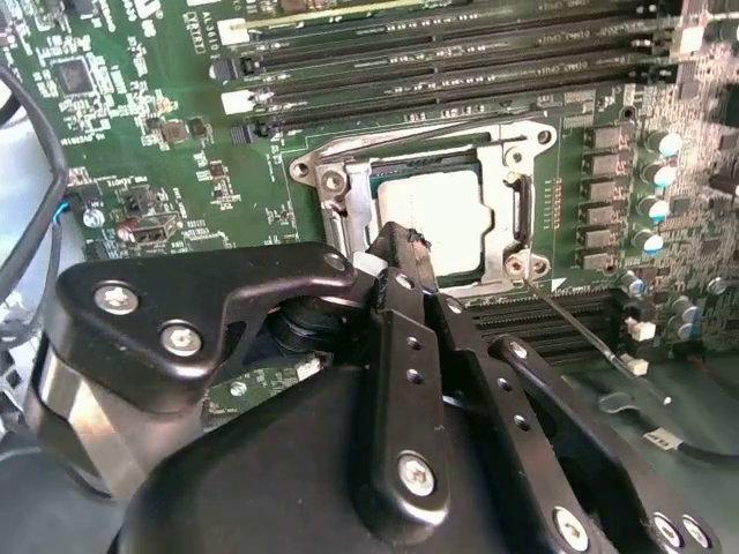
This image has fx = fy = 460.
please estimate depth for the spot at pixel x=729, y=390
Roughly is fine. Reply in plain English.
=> Maybe 21 cm.
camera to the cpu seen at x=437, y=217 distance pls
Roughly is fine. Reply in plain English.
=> That's 18 cm.
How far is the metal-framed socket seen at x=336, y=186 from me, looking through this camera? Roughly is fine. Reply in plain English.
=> About 18 cm.
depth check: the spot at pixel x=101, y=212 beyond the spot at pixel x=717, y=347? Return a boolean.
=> False
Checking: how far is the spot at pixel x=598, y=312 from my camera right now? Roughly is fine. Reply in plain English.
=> 21 cm or so.
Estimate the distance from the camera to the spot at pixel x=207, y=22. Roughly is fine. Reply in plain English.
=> I'd estimate 16 cm.
